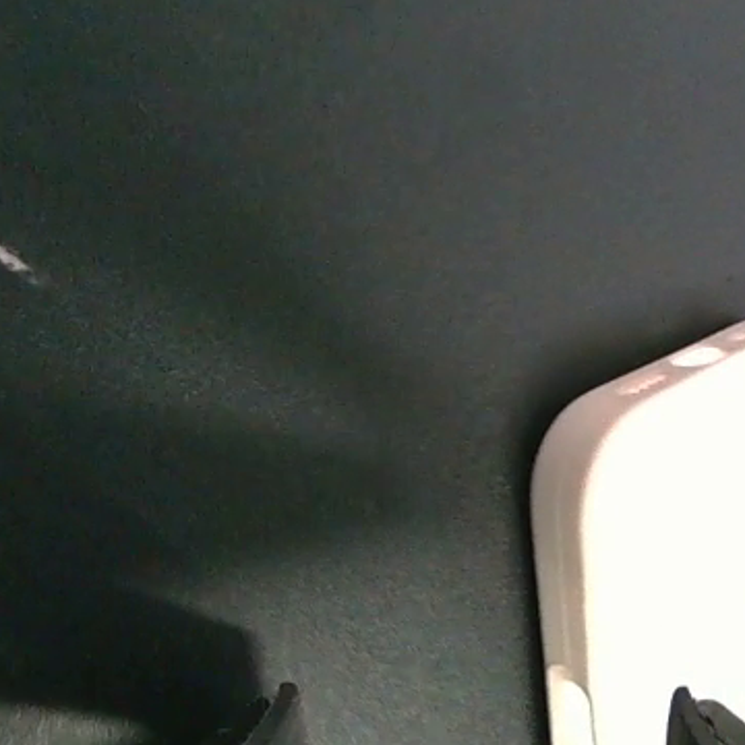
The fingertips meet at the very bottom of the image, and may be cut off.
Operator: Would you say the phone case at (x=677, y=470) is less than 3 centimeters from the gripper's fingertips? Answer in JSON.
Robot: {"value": false}
